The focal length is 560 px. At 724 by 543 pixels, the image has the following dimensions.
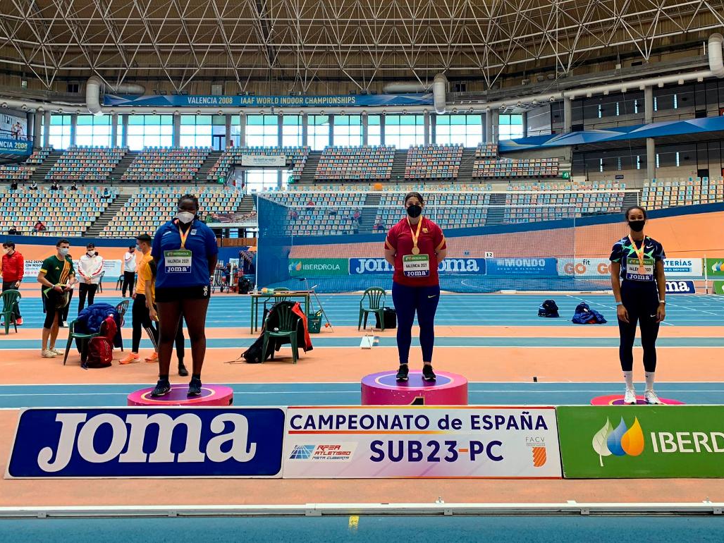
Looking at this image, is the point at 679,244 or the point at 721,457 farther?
the point at 679,244

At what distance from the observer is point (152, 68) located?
44647 millimetres

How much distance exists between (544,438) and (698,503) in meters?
0.82

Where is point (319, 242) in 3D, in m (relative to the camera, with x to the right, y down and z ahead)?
(-1.70, -1.18, 22.66)

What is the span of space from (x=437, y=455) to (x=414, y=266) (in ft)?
5.82

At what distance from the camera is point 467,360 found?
797 cm

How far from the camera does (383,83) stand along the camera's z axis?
4579 centimetres

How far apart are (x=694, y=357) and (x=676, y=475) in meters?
5.67

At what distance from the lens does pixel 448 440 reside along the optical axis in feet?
11.0

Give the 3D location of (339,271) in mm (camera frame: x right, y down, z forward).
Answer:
(-916, 16, 23002)

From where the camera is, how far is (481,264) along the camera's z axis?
22909mm

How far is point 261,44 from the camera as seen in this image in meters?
40.9

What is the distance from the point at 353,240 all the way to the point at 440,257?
59.9 ft

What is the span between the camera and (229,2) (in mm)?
40095

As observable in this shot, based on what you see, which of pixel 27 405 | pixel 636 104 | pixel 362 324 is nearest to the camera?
pixel 27 405

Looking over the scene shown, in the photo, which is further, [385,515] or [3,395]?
[3,395]

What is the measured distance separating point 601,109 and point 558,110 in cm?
307

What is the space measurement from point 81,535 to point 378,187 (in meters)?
33.1

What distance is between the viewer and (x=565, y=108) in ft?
134

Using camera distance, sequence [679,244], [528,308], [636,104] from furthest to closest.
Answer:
[636,104] > [679,244] > [528,308]

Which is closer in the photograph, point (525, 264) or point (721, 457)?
point (721, 457)

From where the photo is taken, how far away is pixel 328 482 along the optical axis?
3330 mm

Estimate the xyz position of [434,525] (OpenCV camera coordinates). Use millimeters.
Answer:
(358, 1249, 2750)
